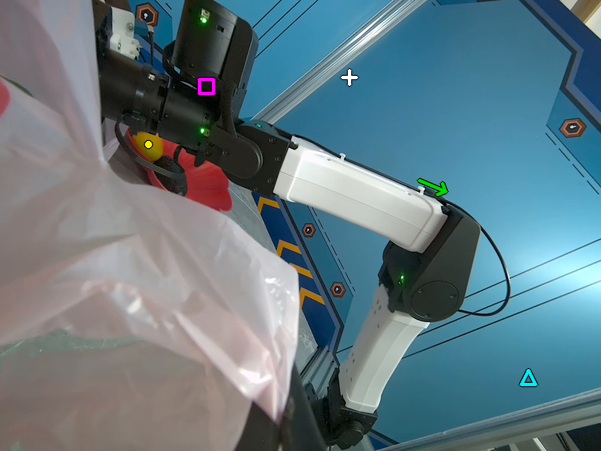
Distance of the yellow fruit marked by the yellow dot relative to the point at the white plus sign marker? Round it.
69 centimetres
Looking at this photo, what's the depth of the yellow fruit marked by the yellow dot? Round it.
38 centimetres
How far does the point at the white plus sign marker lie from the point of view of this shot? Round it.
84 centimetres
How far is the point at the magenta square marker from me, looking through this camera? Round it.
23 centimetres
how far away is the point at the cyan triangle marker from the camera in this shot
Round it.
63 centimetres
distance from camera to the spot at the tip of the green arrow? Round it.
72 centimetres
